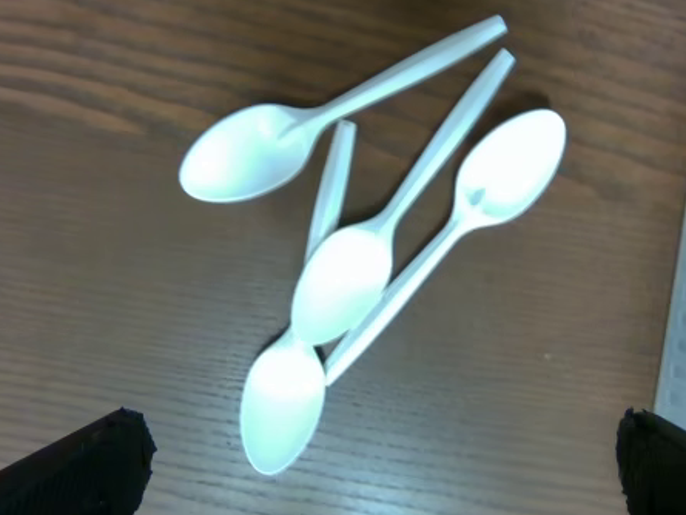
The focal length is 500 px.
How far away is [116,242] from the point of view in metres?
0.241

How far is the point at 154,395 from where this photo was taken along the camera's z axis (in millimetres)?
246

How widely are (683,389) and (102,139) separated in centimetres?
29.9

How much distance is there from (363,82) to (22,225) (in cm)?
17.1

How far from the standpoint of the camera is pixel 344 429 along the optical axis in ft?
0.813

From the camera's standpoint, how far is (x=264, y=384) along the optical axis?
23.5cm

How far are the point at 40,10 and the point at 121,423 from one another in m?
0.223

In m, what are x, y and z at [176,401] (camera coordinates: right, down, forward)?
(-0.080, 0.070, 0.246)

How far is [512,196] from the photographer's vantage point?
232 millimetres

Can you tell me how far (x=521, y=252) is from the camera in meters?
0.244

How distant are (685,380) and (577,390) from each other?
5.0 cm

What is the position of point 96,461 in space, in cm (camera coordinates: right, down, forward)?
(-3.9, 3.3, 8.2)

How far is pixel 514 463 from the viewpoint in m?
0.251

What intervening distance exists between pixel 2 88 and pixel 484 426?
27.8 cm

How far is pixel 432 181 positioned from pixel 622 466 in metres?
0.168

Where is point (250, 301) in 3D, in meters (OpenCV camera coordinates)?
(-0.044, 0.021, 0.243)

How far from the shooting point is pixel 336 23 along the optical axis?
0.772ft

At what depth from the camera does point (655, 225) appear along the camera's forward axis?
0.802 feet
